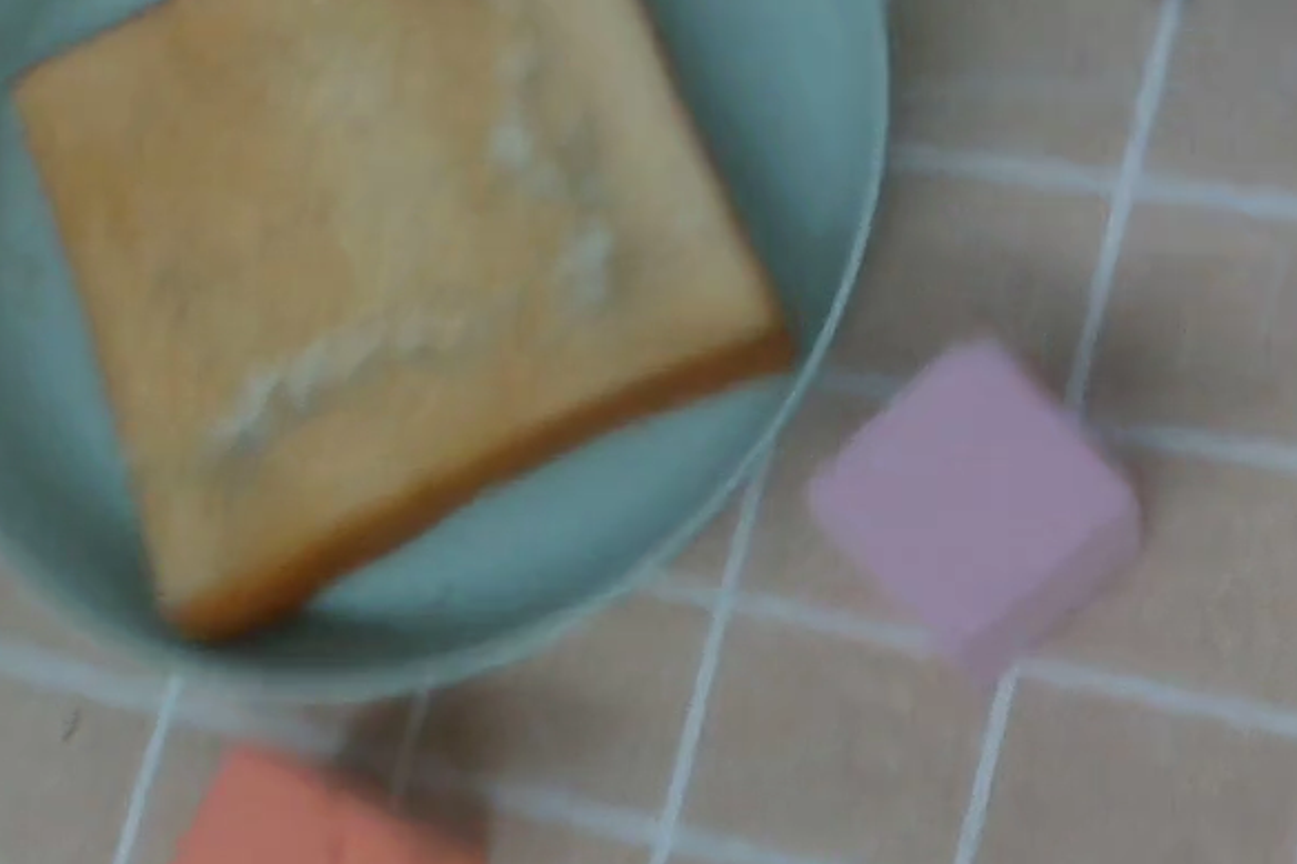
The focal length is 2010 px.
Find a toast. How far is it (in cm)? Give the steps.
Pixel: (416, 260)
Edge pixels: (97, 352), (666, 70)
Size in the image = sqrt((666 - 97)^2 + (352 - 70)^2) = 635 px
Actual size ≈ 11.3 cm
Distance from the camera = focal length * actual size / size in the image = 2010 * 11.3 / 635 = 35.8 cm
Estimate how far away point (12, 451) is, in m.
0.375
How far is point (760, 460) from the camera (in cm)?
34.4
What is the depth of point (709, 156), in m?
0.341
